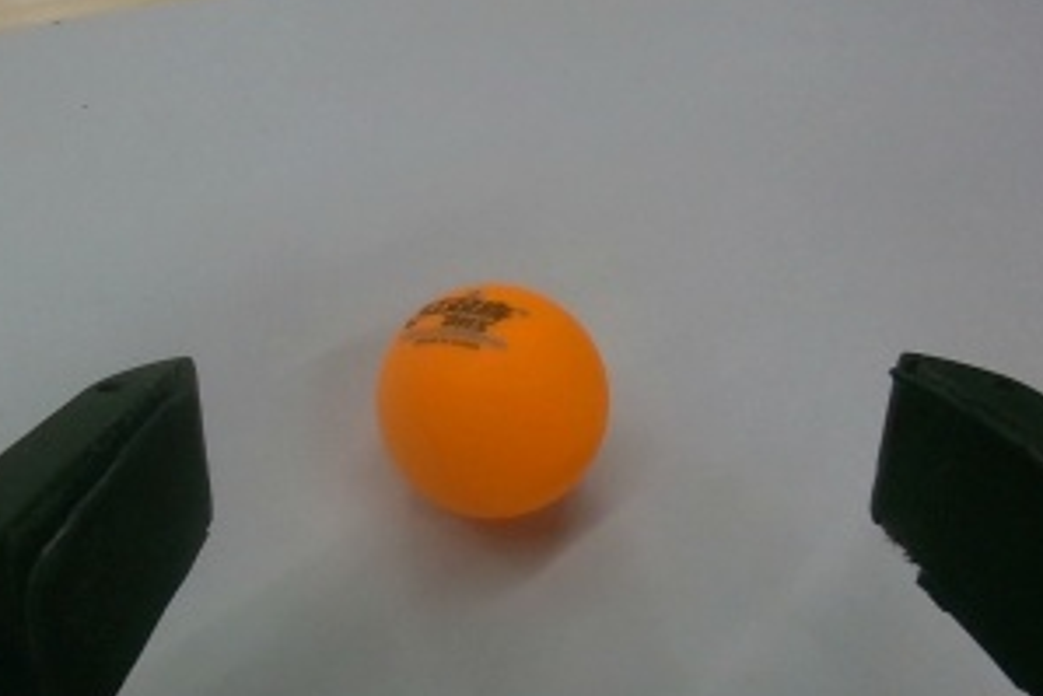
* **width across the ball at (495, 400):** 3.8 cm
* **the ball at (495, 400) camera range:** 11.6 cm
